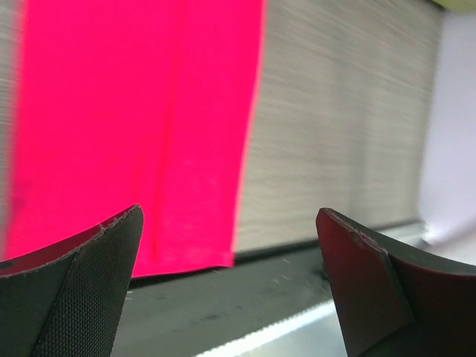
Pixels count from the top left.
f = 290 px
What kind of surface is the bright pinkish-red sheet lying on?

A greyish-brown surface

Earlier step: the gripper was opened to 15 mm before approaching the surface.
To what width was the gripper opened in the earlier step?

The gripper was opened to 15 mm.

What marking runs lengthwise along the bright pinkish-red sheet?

A faint crease-like line

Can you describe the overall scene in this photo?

A bright pinkish-red sheet, which looks like folded cloth, lies on a greyish-brown surface. Two black gripper fingers reach in from the bottom of the view. There is a dark band along the near edge of the surface and a pale area off to the right.

What is the Euclidean distance from the gripper fingertips to the point at column 178, row 268? Measure in inches. Digits only.

7.9

